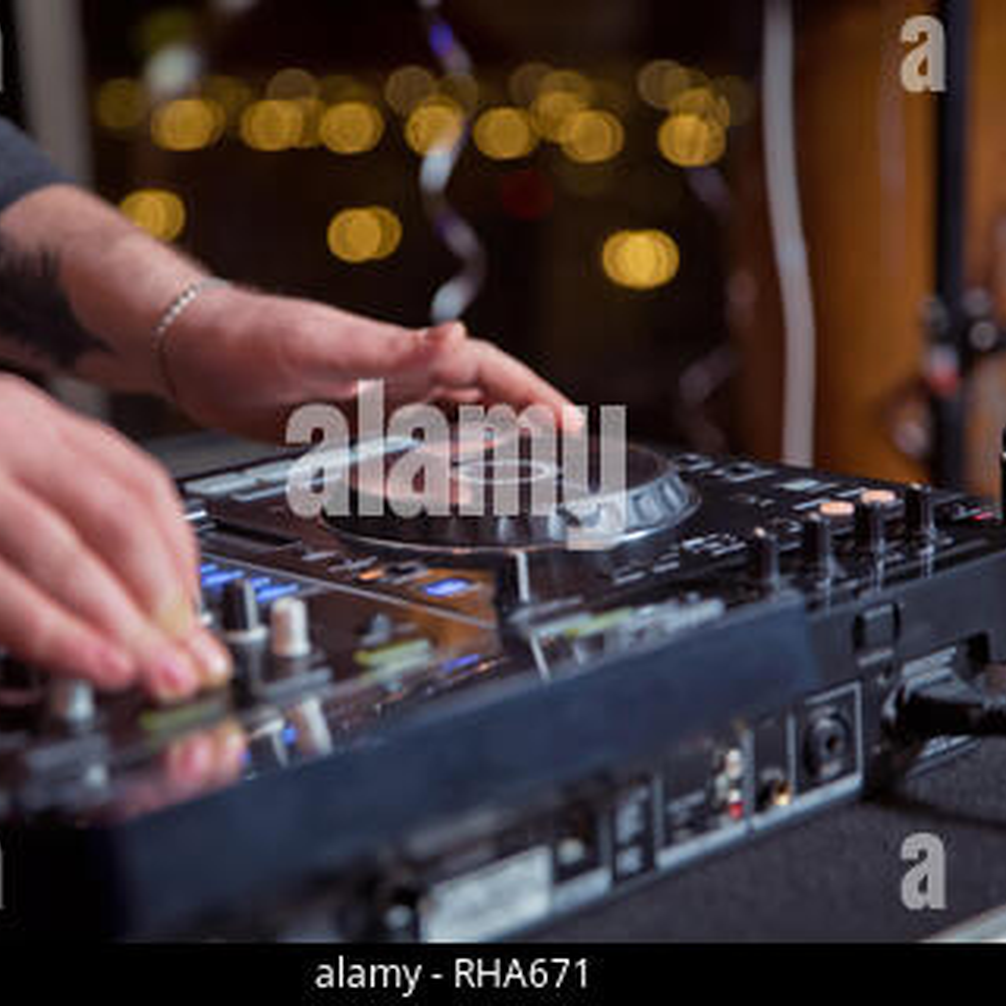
Input: Along its longest axis, how long is the turntable platter?
Output: 6.2 inches
